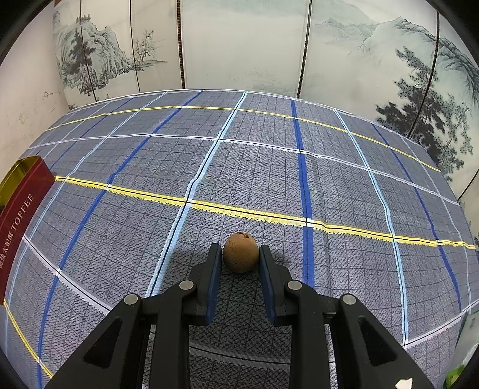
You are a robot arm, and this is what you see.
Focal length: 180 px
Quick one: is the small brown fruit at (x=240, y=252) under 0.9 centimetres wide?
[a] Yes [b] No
b
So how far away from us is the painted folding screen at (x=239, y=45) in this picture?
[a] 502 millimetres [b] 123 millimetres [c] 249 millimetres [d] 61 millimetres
a
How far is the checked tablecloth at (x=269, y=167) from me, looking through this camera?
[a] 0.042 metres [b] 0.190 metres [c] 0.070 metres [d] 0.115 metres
b
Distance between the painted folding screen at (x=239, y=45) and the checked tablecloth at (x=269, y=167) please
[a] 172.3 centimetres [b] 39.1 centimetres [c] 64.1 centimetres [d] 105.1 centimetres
c
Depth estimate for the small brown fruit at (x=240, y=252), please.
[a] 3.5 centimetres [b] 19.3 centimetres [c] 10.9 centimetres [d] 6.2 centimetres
c
